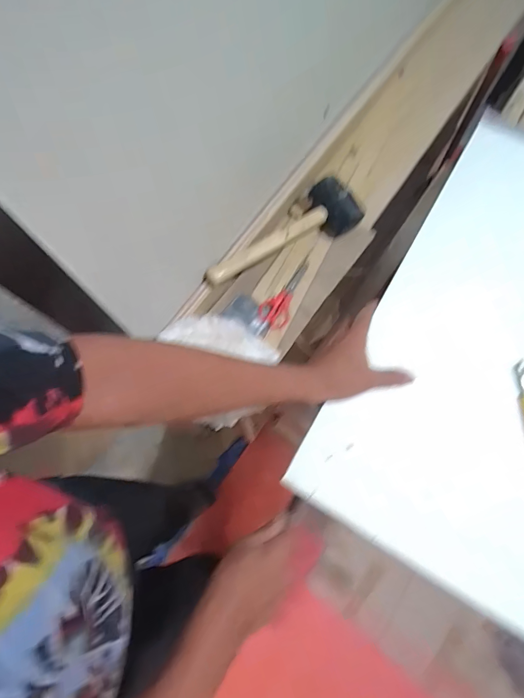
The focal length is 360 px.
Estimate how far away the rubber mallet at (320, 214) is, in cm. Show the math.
Edges: (213, 287), (343, 183)
True size ≈ 27.0 cm
Size in the image = √((343 − 213)² + (287 − 183)²) = 166 px
Distance = focal length × true size / size in the image = 360 × 27.0 / 166 = 58.6 cm
